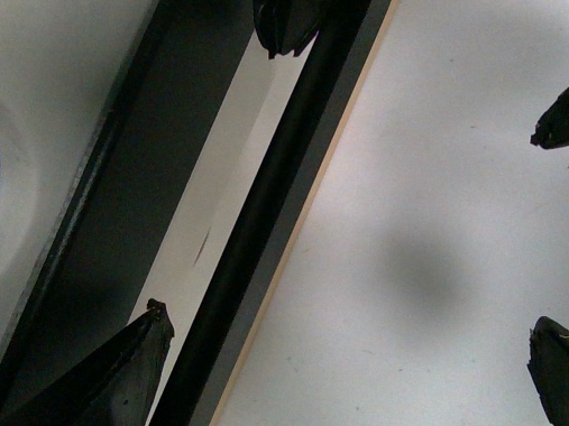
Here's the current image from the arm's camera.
Give me the side offset to the white-fronted drawer located at 45,55, measured from the fingertips.
Answer:
left 2.0 inches
In the tool frame, what's the up-or-down component of the offset to the white-fronted drawer located at 45,55 from the tool axis?
Answer:
up 2.2 inches
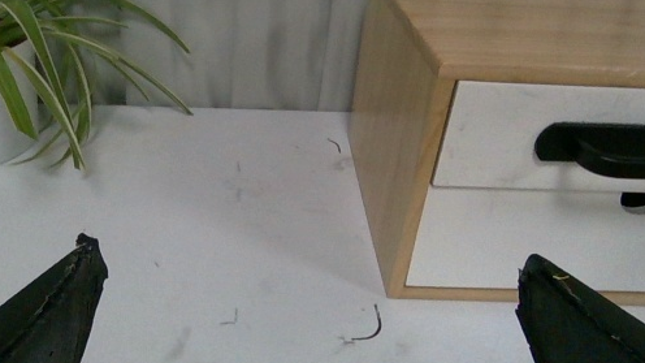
Give me the side offset to the drawer handle located at 607,150, measured from the fingertips.
Answer:
right 8.5 inches
